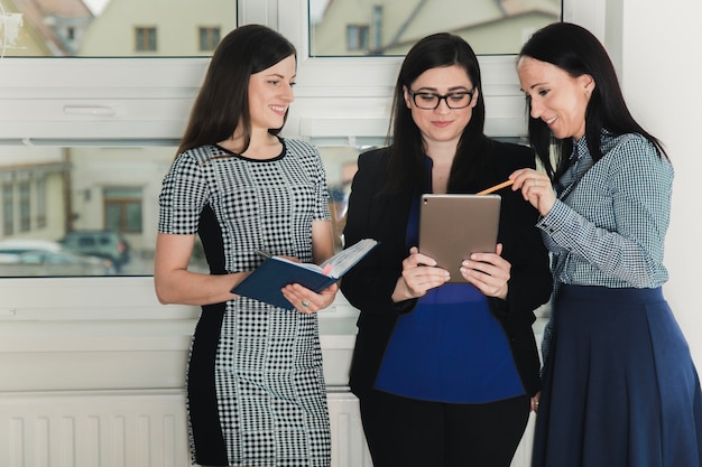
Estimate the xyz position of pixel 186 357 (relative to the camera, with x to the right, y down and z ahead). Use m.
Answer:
(-0.46, 0.35, 2.13)

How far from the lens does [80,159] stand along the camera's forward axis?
229 centimetres

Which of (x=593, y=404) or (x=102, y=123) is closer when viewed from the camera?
(x=593, y=404)

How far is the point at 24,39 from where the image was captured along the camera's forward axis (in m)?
2.23

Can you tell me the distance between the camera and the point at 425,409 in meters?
1.58

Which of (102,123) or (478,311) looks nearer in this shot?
(478,311)

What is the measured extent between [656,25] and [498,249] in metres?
0.91

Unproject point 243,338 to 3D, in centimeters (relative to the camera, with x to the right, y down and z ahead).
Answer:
(-23, 22, 161)

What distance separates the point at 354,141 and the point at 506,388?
957mm

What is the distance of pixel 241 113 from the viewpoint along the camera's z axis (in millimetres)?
1644

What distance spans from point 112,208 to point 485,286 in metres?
1.29

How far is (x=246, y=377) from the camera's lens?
5.26ft

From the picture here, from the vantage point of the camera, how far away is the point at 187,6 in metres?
2.23

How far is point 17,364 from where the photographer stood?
7.09 ft

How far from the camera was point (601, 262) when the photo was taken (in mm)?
1462

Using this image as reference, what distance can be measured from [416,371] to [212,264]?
50 centimetres

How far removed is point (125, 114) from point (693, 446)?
1.70 m

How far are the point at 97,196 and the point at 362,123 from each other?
33.0 inches

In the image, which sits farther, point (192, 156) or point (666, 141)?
point (666, 141)

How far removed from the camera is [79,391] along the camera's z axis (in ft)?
7.01

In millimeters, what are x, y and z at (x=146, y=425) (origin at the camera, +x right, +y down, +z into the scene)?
(-565, 529, 2086)
